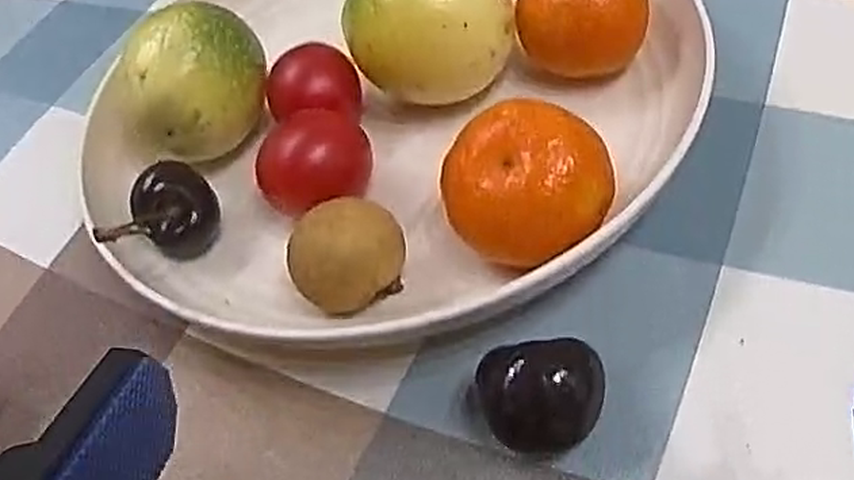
Q1. Someone faces the lens and wants the red tomato at 314,161. Starting from the dark cherry at 540,392, which way should they reach, their right or left?
A1. right

Q2. Would a gripper starting at the right edge of the image have more or less risk of hitting the orange at 585,8 than one at the left edge?
A2. more

Q3. Scanning the image right to left, which of the dark cherry at 540,392 or the red tomato at 314,161 would the arm reach last?
A3. the red tomato

Q4. Reading the picture upward from its lower edge, which comes last, the red tomato at 314,161 or the dark cherry at 540,392?
A4. the red tomato

